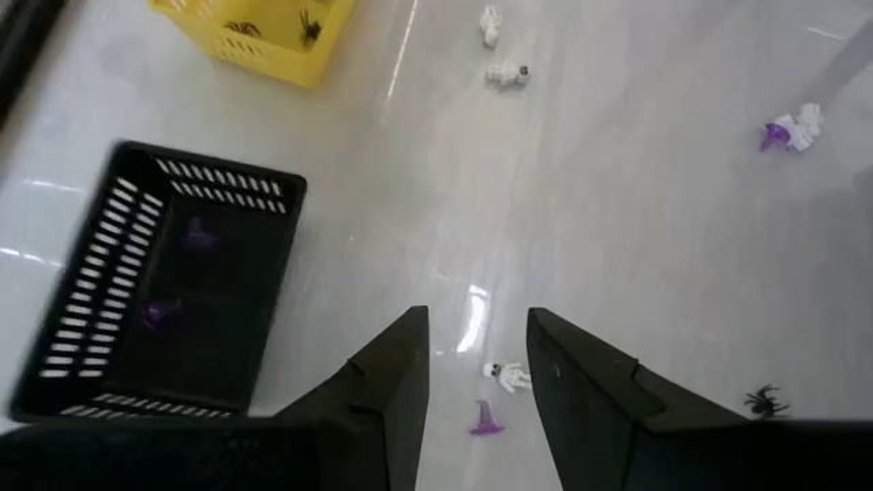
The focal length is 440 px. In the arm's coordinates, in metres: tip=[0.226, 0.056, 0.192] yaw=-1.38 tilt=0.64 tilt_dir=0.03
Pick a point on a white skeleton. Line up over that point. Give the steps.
White skeleton: at (510, 374)
Spot straight below the gripper: (421, 360)
Offset right in the picture ≈ 0.060 m
Offset up in the picture ≈ -0.010 m
Picture right, in the arm's axes = (cos(yaw), sin(yaw)) = (cos(-1.38), sin(-1.38)) = (0.190, -0.982)
Picture up, in the arm's axes = (-sin(yaw), cos(yaw)) = (0.982, 0.190)
Move = offset right × picture right + offset up × picture up = 0.060 × (0.190, -0.982) + (-0.010) × (0.982, 0.190) = (0.002, -0.061) m
Goal = tip + move = (0.226, 0.056) + (0.002, -0.061) = (0.228, -0.005) m
Distance to move = √(0.002² + (-0.061)²) = 0.061 m
Lined up before the move (within 0.02 m)? 0.061 ≥ 0.02, so no
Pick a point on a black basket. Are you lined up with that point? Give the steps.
Black basket: at (153, 338)
Spot straight below the gripper: (421, 360)
Offset right in the picture ≈ -0.169 m
Offset up in the picture ≈ 0.012 m
Picture right, in the arm's axes = (cos(yaw), sin(yaw)) = (cos(-1.38), sin(-1.38)) = (0.190, -0.982)
Picture up, in the arm's axes = (-sin(yaw), cos(yaw)) = (0.982, 0.190)
Move = offset right × picture right + offset up × picture up = -0.169 × (0.190, -0.982) + 0.012 × (0.982, 0.190) = (-0.020, 0.168) m
Goal = tip + move = (0.226, 0.056) + (-0.020, 0.168) = (0.206, 0.224) m
Distance to move = √((-0.020)² + 0.168²) = 0.169 m
Lined up (within 0.02 m)? 0.169 ≥ 0.02, so no
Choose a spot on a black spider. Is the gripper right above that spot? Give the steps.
Black spider: at (765, 407)
Spot straight below the gripper: (421, 360)
Offset right in the picture ≈ 0.256 m
Offset up in the picture ≈ -0.033 m
Picture right, in the arm's axes = (cos(yaw), sin(yaw)) = (cos(-1.38), sin(-1.38)) = (0.190, -0.982)
Picture up, in the arm's axes = (-sin(yaw), cos(yaw)) = (0.982, 0.190)
Move = offset right × picture right + offset up × picture up = 0.256 × (0.190, -0.982) + (-0.033) × (0.982, 0.190) = (0.016, -0.258) m
Goal = tip + move = (0.226, 0.056) + (0.016, -0.258) = (0.242, -0.202) m
Distance to move = √(0.016² + (-0.258)²) = 0.258 m
Lined up (within 0.02 m)? 0.258 ≥ 0.02, so no
